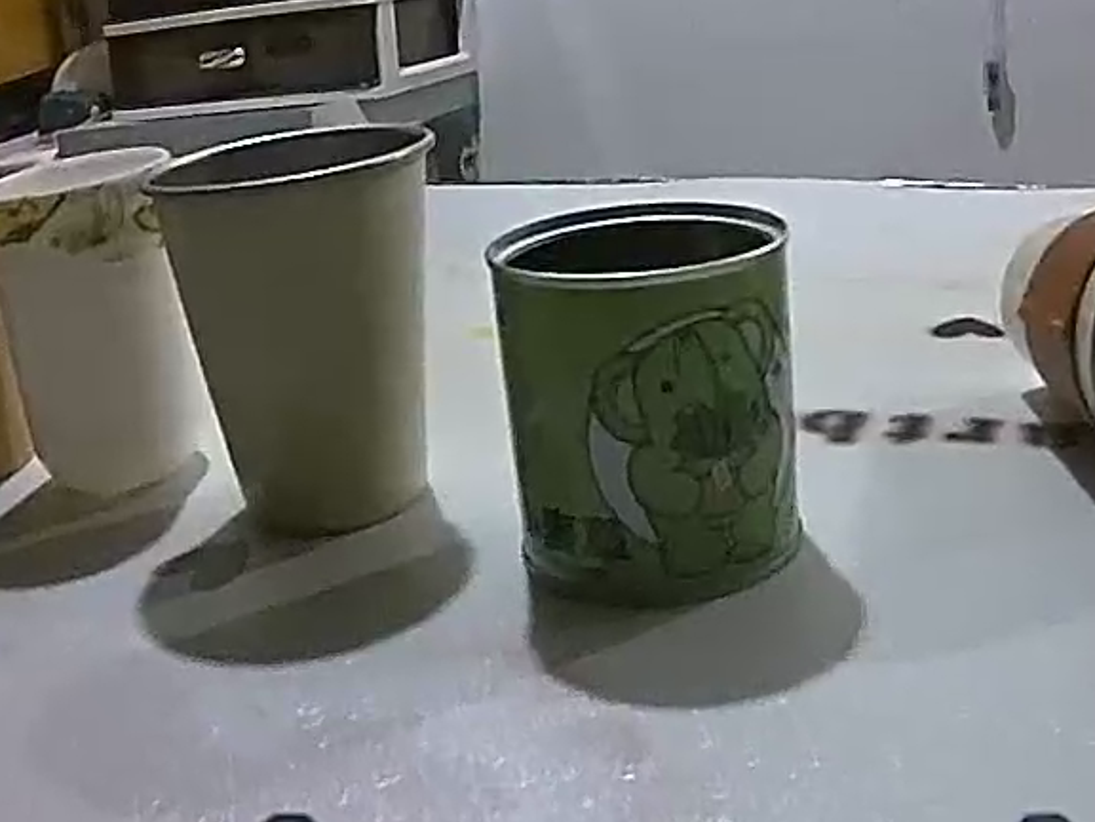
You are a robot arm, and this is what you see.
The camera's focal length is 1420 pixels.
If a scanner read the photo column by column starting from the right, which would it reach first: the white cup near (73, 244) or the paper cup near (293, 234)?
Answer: the paper cup
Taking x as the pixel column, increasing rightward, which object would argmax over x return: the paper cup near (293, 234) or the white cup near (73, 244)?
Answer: the paper cup
